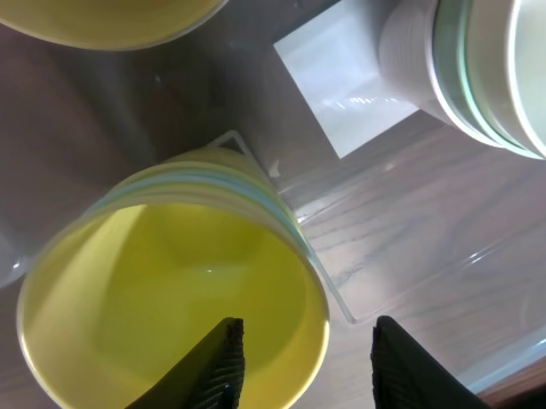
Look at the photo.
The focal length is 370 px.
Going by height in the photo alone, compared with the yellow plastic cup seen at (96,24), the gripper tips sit lower.
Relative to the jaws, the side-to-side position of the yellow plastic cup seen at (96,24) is 7.2 cm left.
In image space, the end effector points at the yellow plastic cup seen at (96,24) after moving up.
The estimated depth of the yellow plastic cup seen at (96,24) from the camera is 13.0 cm.
